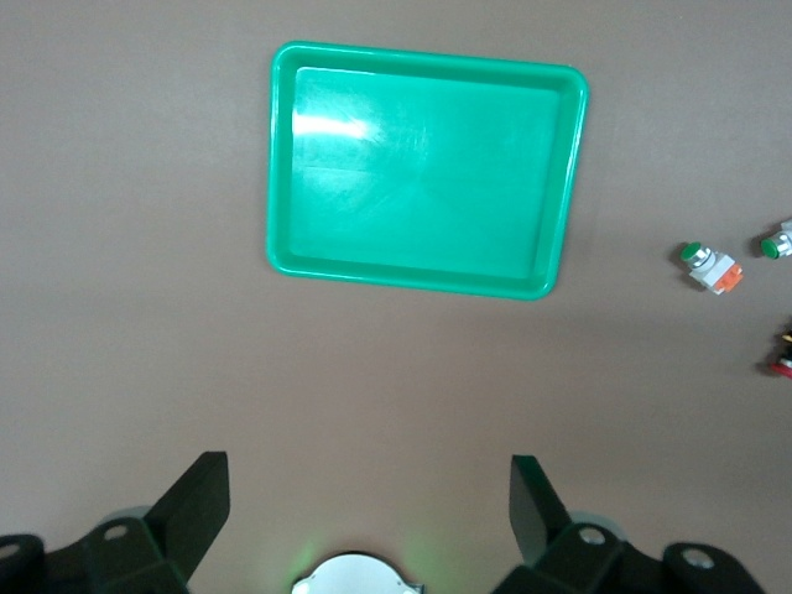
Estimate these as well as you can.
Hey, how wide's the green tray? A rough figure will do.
34 cm.

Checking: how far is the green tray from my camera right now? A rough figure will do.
55 cm.

